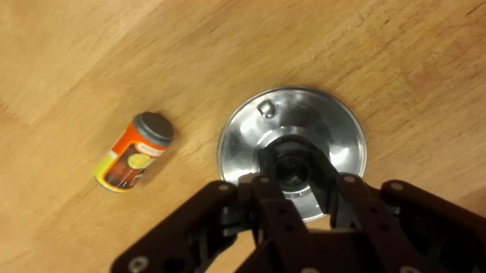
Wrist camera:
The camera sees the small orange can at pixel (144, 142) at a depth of 16.9cm.
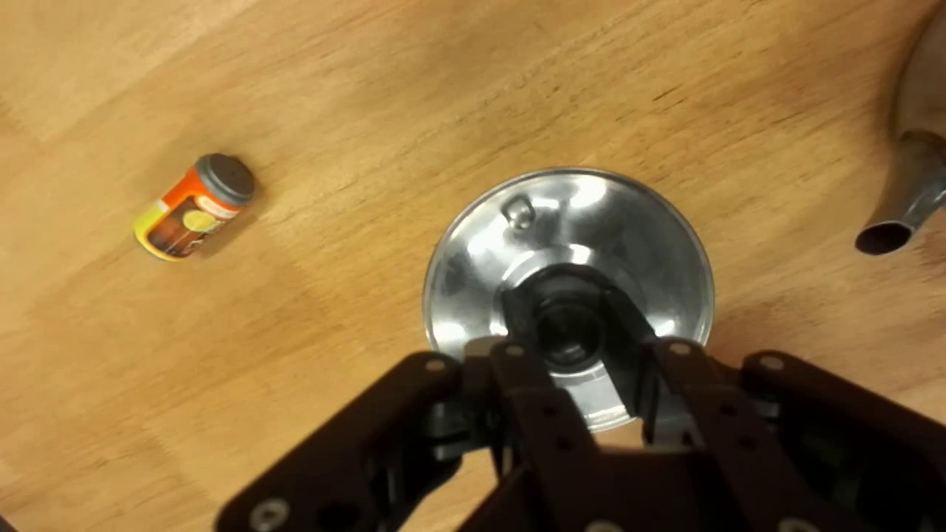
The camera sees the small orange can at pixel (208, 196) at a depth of 24.0cm.
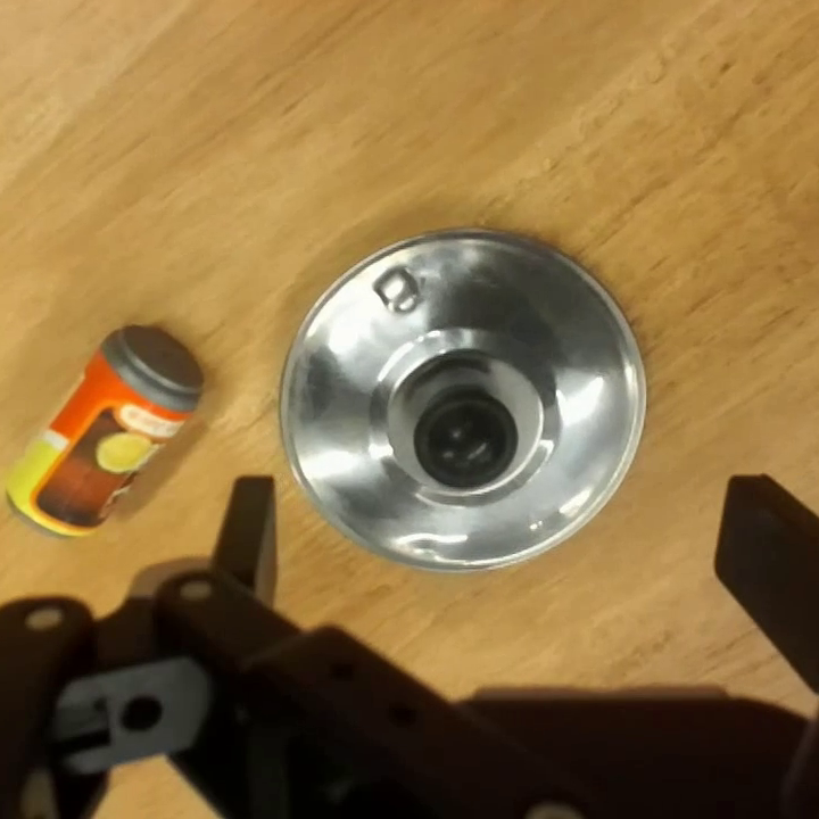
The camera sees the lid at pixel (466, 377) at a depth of 19.6cm.
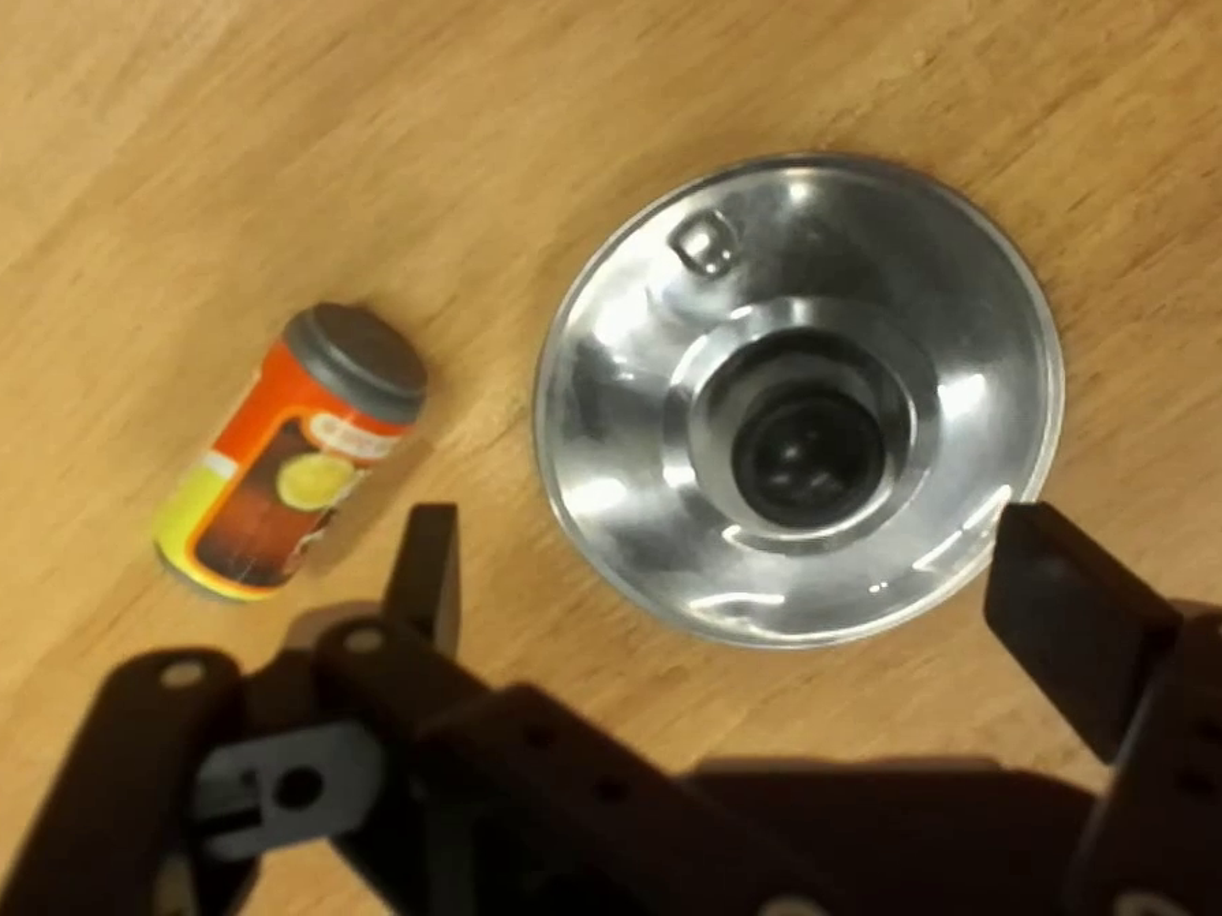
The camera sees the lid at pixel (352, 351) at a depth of 17.1cm.
